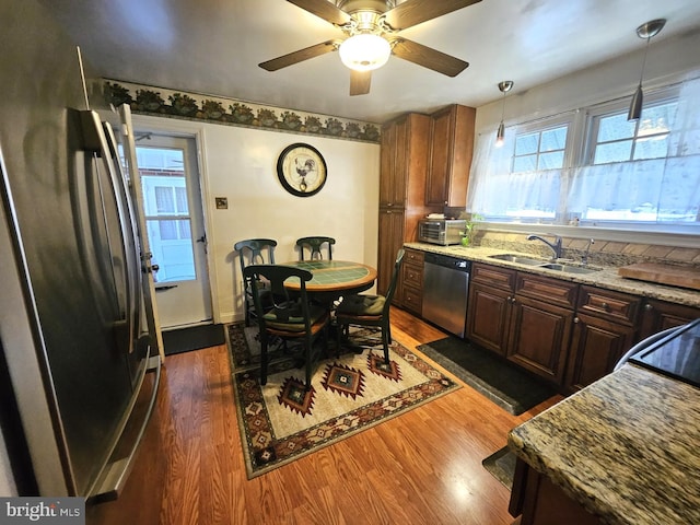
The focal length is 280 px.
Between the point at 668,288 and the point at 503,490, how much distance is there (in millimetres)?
1423

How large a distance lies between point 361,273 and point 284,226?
1.37m

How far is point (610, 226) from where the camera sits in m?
2.17

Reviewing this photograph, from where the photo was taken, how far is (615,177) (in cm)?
211

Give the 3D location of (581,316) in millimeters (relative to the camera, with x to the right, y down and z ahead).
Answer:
(1512, 354, 1857)

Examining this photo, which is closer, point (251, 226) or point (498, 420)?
point (498, 420)

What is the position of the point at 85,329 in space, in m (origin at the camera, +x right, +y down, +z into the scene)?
(-0.56, 0.14, 0.60)

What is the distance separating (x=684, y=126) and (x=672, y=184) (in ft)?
1.16

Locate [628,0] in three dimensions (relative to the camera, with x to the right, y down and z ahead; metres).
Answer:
(1.43, -1.34, 1.46)

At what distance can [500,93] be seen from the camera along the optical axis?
270 cm

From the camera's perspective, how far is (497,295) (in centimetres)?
239

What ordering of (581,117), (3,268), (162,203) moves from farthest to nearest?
(162,203) > (581,117) > (3,268)

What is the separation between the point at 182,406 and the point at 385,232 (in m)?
2.80

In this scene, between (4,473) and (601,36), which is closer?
(4,473)

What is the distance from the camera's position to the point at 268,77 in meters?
2.38

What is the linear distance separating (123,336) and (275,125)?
2935 millimetres

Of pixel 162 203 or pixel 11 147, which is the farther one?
pixel 162 203

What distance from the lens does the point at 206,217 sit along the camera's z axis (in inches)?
117

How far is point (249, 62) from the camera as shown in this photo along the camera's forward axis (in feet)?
7.11

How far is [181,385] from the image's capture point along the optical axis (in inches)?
83.0

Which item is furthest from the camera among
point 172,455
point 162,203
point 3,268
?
point 162,203

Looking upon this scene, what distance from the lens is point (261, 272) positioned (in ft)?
6.10

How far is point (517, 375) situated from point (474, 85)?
8.16 ft
